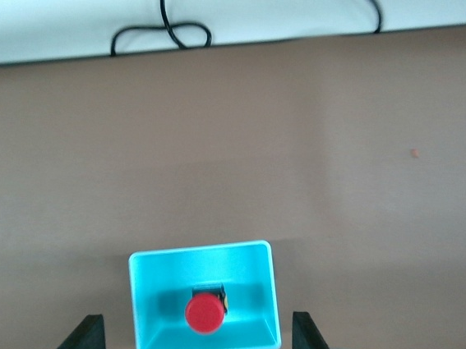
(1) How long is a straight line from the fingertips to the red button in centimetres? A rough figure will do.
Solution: 15cm
